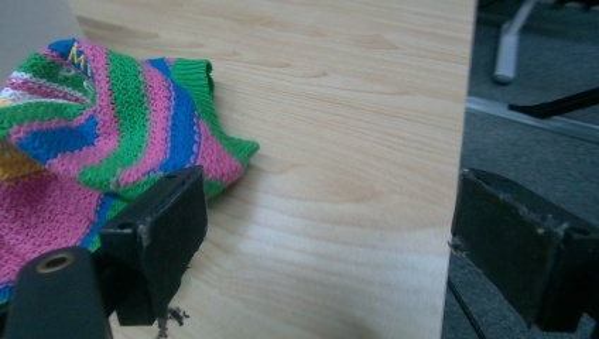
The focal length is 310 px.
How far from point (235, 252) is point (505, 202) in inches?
4.81

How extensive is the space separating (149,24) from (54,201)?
0.22 meters

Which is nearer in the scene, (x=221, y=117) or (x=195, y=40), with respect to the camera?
(x=221, y=117)

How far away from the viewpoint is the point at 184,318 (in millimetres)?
137

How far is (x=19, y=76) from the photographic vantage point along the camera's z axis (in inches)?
6.42

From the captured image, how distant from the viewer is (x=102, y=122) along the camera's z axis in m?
0.16

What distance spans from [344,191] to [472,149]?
1.00 metres

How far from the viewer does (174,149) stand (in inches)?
5.76

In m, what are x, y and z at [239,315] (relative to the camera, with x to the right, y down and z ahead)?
(-0.027, 0.066, 0.138)

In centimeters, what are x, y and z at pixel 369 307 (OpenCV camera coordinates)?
(3.2, 6.4, 14.1)

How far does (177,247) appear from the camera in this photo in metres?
0.08

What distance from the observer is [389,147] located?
0.666 ft

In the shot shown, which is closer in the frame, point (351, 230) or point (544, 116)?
point (351, 230)

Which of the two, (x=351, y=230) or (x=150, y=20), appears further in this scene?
(x=150, y=20)

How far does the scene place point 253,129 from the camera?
212 mm

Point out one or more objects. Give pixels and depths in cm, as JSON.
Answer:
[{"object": "cloth", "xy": [106, 127], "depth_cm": 16.0}]

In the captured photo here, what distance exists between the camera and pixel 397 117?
221 mm

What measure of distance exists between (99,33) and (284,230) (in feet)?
0.91
